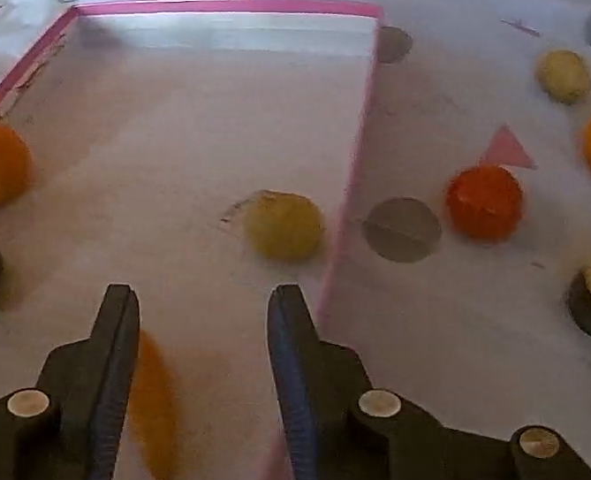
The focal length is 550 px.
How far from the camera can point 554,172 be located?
0.22 metres

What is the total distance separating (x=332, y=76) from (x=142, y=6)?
11.8 centimetres

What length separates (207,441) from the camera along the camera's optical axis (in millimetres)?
165

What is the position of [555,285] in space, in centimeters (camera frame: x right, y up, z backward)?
(10.0, -2.0, -19.2)

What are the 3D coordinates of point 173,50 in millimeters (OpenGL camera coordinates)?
(-67, 106, -287)

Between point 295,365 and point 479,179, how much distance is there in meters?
0.13

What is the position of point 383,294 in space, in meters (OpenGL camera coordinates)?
(0.032, -0.020, -0.195)

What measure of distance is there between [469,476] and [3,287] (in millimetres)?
197

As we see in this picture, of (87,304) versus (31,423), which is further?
(87,304)

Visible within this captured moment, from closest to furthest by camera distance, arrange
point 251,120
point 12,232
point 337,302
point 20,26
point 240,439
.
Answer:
point 240,439, point 337,302, point 12,232, point 251,120, point 20,26

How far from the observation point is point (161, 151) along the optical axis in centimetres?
24.2

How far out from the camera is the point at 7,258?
213 millimetres

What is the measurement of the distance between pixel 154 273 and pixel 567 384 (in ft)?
0.52

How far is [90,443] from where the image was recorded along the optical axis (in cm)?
7.2

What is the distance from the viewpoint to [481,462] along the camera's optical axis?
0.255ft

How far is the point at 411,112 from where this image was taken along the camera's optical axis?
24.5 cm

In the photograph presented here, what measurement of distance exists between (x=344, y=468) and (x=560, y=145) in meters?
0.20

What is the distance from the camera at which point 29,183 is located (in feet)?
0.78

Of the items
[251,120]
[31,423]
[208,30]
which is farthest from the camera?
[208,30]

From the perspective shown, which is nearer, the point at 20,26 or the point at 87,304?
the point at 87,304

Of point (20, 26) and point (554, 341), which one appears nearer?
point (554, 341)

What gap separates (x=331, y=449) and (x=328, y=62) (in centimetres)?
22.2

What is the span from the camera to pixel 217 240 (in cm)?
21.1
